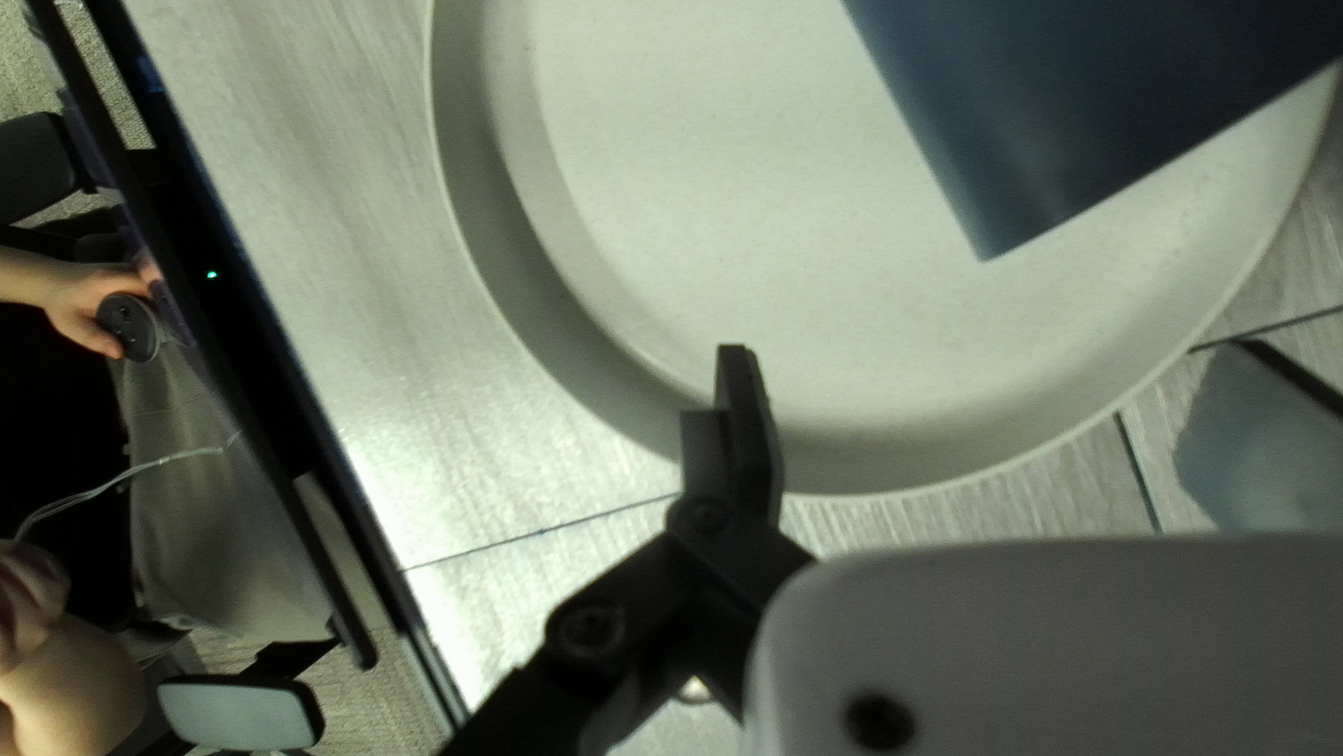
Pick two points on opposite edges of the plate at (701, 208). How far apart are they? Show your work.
Real size ~ 23.7 cm
Edges: (449, 196), (1227, 300)
Size in the image = sqrt((1227 - 449)**2 + (300 - 196)**2) = 785 px
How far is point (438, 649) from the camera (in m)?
0.366
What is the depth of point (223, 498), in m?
0.734
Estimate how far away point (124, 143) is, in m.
0.340
